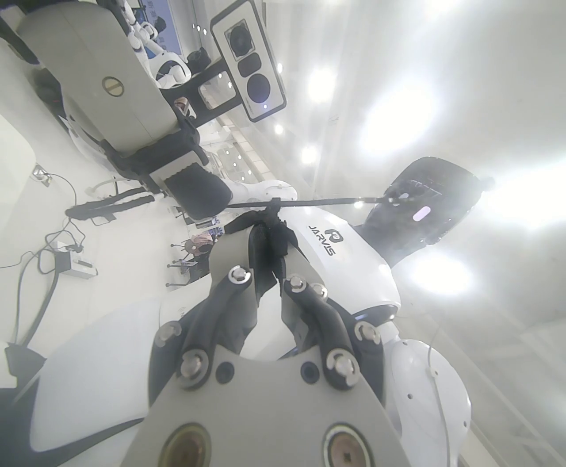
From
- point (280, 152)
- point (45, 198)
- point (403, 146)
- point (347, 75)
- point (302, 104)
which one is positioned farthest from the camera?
point (280, 152)

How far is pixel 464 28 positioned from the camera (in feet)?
7.380

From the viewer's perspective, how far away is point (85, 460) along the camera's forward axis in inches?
11.53

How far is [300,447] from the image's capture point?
0.048 metres

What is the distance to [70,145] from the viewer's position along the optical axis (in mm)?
1904

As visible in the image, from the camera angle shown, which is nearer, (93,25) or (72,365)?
(93,25)

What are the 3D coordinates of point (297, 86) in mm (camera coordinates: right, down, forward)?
(594, -3446, 4654)

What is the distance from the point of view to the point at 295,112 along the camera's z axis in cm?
500.8

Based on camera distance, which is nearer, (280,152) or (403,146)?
(403,146)

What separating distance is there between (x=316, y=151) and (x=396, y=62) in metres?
2.198

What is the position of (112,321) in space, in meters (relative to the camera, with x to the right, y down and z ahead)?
(-0.298, 0.168, 0.368)

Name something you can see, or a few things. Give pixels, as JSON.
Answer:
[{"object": "thin black zip tie", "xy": [318, 202]}]

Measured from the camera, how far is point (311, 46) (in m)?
3.982

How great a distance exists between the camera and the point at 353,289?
0.319m

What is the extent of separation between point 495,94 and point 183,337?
145.12 inches

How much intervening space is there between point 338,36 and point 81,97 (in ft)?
16.366

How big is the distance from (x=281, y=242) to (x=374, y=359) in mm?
74

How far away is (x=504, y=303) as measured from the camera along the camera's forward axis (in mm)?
2731
